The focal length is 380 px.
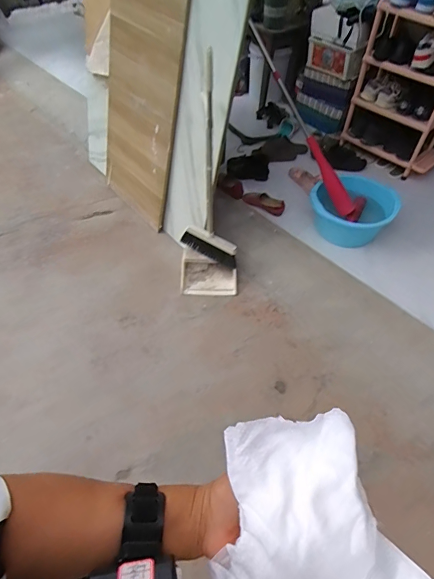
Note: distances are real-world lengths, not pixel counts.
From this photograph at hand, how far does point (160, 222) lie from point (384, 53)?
55.37 inches

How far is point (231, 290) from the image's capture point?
5.727ft

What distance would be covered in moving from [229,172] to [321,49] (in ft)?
3.18

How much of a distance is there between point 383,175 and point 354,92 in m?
0.50

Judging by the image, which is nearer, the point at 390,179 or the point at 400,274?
the point at 400,274

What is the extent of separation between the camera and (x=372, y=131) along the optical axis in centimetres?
221.7

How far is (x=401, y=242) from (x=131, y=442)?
5.256 feet

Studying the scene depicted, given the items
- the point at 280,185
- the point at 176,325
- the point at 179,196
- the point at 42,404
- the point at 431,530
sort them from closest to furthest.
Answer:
1. the point at 431,530
2. the point at 42,404
3. the point at 176,325
4. the point at 179,196
5. the point at 280,185

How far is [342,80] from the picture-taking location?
2.21 m

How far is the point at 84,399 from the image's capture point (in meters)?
1.45

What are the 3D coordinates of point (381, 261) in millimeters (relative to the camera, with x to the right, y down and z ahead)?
(816, -141, 1879)

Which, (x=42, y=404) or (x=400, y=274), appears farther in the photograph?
(x=400, y=274)

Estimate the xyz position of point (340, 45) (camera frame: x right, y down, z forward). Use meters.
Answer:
(0.682, -1.342, 2.085)

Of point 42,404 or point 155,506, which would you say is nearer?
point 155,506

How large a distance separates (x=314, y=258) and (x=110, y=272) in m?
0.99

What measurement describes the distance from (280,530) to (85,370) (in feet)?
4.45

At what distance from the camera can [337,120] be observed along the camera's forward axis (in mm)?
2366

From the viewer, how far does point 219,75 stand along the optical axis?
1.26 m

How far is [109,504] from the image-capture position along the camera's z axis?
339 mm

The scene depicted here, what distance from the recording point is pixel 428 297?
5.767 feet

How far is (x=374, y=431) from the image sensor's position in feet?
4.48

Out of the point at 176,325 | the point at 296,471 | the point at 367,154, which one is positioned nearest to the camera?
the point at 296,471

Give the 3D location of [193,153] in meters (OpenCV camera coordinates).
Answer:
(-0.103, -0.604, 1.677)
